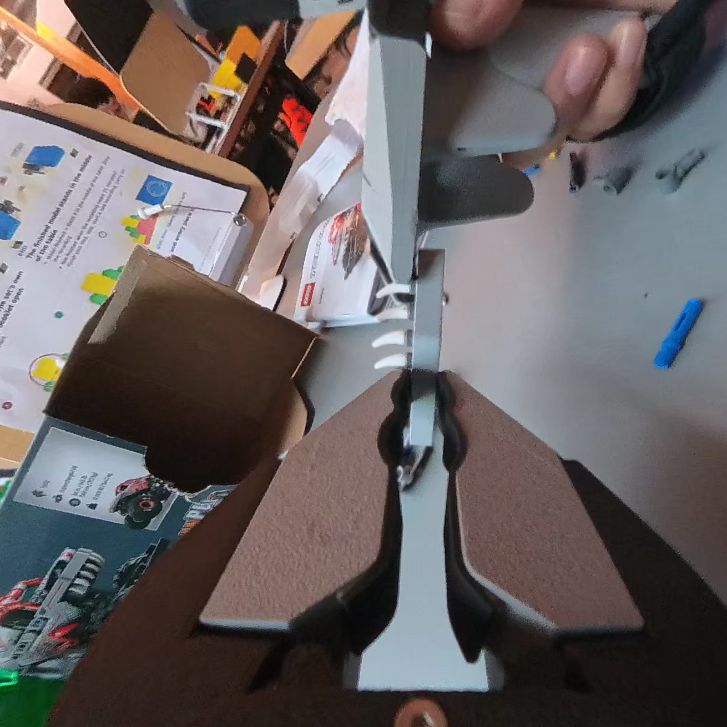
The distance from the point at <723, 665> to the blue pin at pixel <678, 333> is 0.11 m.
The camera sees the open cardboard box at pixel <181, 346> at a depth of 0.37 m.
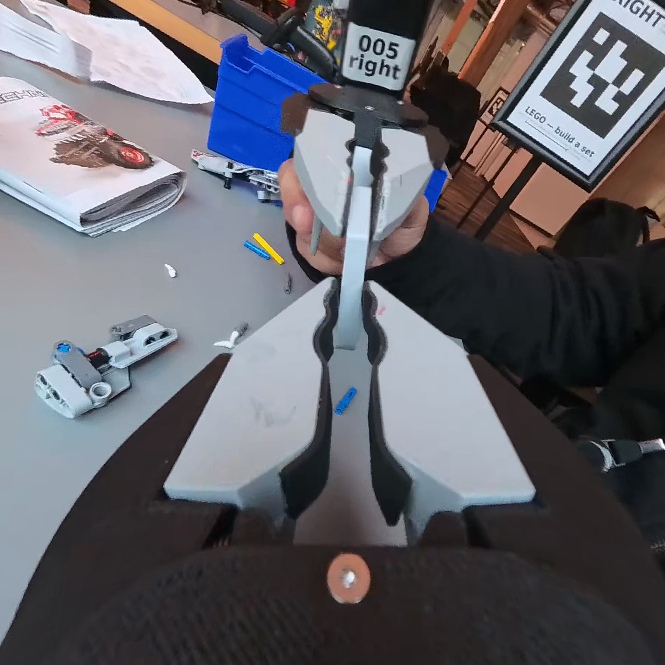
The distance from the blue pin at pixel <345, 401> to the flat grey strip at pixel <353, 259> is 0.12 m.
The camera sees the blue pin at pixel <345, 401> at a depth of 0.23 m.
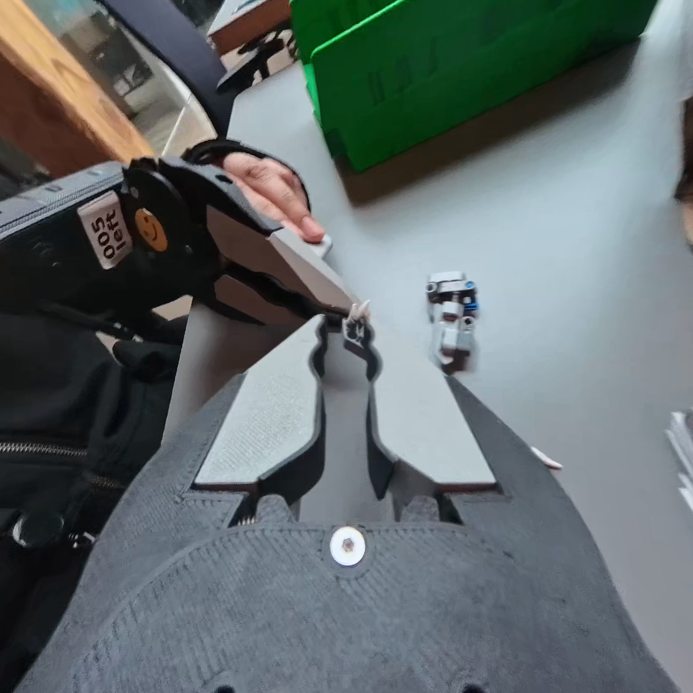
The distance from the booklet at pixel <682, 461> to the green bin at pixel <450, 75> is 0.30 m.
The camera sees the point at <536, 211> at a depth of 0.20 m.
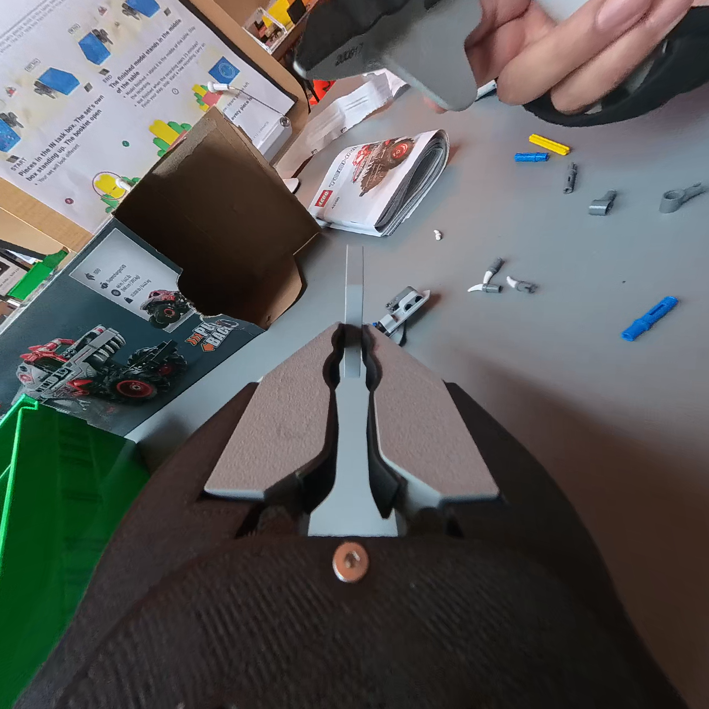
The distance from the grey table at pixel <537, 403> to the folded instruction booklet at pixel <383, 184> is 0.23 m.
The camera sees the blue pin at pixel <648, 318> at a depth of 0.13 m.
